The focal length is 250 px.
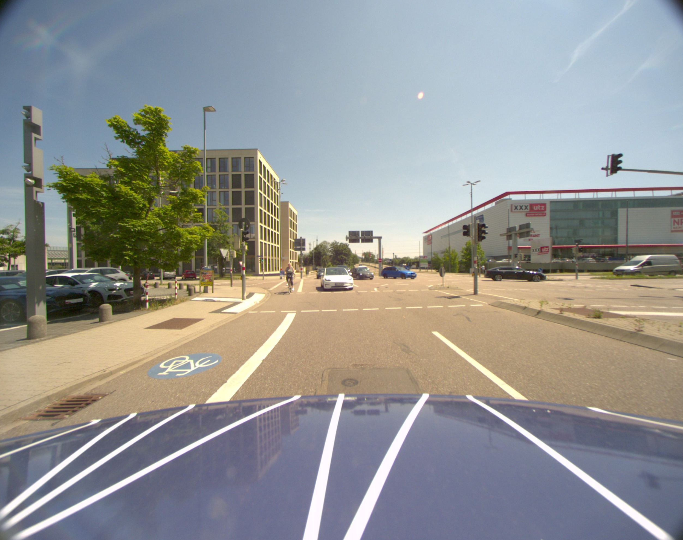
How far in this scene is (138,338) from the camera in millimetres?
5780

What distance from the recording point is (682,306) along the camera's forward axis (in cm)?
915

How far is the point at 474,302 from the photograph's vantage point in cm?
964

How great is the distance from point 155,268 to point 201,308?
2.13 m

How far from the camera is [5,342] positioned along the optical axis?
18.2 feet

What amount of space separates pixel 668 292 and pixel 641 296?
10.0 feet

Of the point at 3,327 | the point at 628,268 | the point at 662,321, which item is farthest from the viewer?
the point at 628,268

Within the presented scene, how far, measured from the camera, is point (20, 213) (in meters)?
6.65

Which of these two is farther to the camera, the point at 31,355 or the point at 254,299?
the point at 254,299

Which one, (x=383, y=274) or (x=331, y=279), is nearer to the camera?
(x=331, y=279)

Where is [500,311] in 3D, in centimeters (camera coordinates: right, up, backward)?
(495, -129, -776)

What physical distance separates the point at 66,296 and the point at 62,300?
0.96 ft

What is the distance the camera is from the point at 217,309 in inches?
372

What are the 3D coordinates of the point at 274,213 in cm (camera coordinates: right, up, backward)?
(-1700, 1415, -6303)

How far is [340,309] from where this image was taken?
9023 millimetres

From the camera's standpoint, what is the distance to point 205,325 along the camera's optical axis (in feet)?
23.6

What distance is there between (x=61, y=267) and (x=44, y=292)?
308ft

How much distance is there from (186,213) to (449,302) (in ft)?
34.2

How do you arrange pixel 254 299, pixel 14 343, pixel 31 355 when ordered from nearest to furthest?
pixel 31 355, pixel 14 343, pixel 254 299

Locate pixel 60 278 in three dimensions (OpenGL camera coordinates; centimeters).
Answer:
(-1138, -36, -1009)

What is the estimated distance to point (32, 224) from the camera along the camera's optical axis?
6807 millimetres

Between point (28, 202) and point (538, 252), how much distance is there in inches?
2267

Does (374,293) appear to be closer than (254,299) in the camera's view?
No
